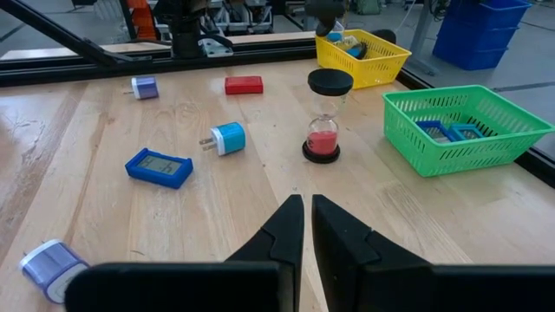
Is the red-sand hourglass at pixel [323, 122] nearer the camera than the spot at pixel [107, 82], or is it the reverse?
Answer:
red-sand hourglass at pixel [323, 122]
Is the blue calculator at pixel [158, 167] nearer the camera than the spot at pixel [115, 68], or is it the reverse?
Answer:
blue calculator at pixel [158, 167]
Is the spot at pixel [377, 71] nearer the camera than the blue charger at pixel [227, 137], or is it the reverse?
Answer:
blue charger at pixel [227, 137]
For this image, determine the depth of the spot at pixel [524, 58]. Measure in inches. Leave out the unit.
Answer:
113.0
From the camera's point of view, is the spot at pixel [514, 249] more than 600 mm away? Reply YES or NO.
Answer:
NO
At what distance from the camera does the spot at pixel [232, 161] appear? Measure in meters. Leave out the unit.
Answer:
0.332
